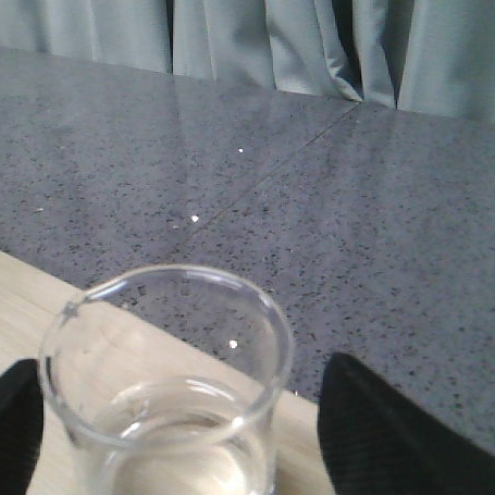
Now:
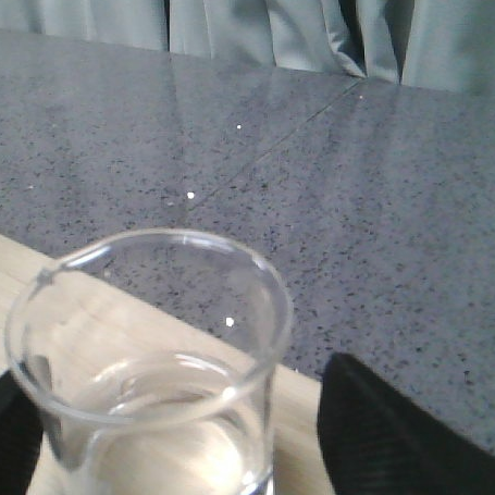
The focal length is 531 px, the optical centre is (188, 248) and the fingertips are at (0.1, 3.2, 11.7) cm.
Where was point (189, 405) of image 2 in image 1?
[199, 430]
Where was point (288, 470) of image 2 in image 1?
[288, 489]
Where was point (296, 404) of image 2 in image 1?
[296, 425]
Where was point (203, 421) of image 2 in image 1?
[212, 446]
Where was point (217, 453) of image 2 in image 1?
[223, 474]
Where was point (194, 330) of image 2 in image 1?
[200, 353]
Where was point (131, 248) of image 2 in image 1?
[147, 282]
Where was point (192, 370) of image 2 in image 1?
[201, 395]
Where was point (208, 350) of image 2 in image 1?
[215, 375]
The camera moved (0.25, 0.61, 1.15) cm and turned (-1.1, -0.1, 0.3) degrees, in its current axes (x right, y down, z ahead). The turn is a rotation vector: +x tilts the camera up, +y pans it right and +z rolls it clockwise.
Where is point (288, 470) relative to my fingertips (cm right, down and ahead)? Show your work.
Same point in image 1: (288, 489)
Lens distortion: small
Without the rotation = (288, 489) rotated by (1.1, 0.1, -0.3) degrees = (289, 476)
Shift in y = 476 − 470 = 6 px, too small to triangulate
Depth ≈ 12.9 cm
Right of the camera = (x − centre x) × depth ÷ focal length = (288 − 188) × 12.9 ÷ 531 = 2.4 cm
Down from the camera = (y − centre y) × depth ÷ focal length = (470 − 248) × 12.9 ÷ 531 = 5.4 cm
From the fingertips = (right, down, depth) − fingertips = (2.4, 5.4, 12.9) − (0.1, 3.2, 11.7) = (2.3, 2.2, 1.2) cm
Between the fingers? no
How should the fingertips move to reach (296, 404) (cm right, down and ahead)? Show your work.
Same point in image 1: (296, 425)
Lens distortion: small
Without the rotation = (296, 425) rotated by (1.1, 0.1, -0.3) degrees = (297, 413)
Shift in y = 413 − 404 = 9 px, too small to triangulate
Depth ≈ 14.5 cm
Right of the camera = (x − centre x) × depth ÷ focal length = (296 − 188) × 14.5 ÷ 531 = 2.9 cm
Down from the camera = (y − centre y) × depth ÷ focal length = (404 − 248) × 14.5 ÷ 531 = 4.3 cm
From the fingertips = (right, down, depth) − fingertips = (2.9, 4.3, 14.5) − (0.1, 3.2, 11.7) = (2.8, 1.1, 2.8) cm
Between the fingers? no
